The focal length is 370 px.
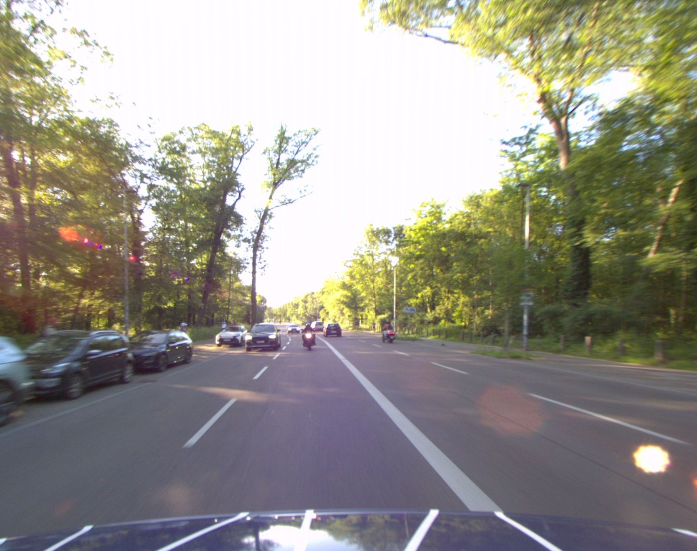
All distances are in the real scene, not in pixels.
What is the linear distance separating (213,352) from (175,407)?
49.3ft

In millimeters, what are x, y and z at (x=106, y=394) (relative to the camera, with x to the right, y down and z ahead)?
(-6281, 3018, 8586)

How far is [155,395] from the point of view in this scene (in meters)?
8.47

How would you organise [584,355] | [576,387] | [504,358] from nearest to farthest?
[576,387] < [504,358] < [584,355]

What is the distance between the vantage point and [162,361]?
11995mm

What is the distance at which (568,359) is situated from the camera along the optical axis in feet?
54.3

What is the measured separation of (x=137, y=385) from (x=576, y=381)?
12.3 meters

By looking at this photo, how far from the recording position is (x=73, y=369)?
743cm

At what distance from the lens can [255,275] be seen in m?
43.3

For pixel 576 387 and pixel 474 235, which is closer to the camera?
pixel 576 387

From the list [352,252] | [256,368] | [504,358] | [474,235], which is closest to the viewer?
[256,368]

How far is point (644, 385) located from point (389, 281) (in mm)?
60619

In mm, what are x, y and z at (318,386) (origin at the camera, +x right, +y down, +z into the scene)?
(-811, 2863, 9203)

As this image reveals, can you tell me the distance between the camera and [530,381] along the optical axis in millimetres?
9915

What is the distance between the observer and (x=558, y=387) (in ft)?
30.2

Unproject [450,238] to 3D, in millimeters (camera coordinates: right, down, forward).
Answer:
(11681, -4086, 46043)

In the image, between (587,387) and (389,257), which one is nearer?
(587,387)

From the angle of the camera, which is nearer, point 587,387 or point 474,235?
point 587,387

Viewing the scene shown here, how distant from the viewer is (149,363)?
1133cm

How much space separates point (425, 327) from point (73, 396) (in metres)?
38.5

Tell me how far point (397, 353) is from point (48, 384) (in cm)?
1477

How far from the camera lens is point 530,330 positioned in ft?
89.2

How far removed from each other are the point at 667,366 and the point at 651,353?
154 centimetres
